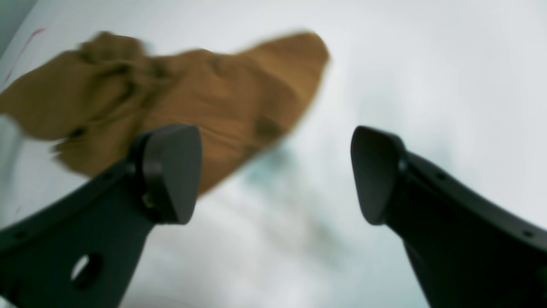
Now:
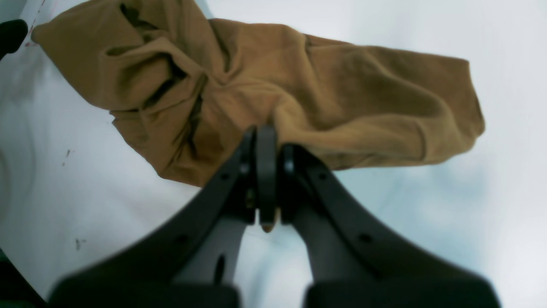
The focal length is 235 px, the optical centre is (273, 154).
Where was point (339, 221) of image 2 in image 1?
on the gripper
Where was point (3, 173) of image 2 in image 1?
out of view
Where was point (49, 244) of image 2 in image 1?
out of view
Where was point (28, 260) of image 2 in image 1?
out of view
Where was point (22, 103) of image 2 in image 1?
out of view
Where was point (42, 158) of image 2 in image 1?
out of view
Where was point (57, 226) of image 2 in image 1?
out of view
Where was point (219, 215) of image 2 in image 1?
on the gripper
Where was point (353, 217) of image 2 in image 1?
on the gripper
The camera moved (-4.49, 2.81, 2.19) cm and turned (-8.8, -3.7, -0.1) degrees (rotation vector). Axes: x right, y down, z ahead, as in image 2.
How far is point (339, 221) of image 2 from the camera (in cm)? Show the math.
Same point in image 1: it moves with the camera, so can't triangulate
Depth by eye ≈ 6.4 cm
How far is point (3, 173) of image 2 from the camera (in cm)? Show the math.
Same point in image 1: out of view, so can't triangulate
Depth by eye ≈ 38.7 cm
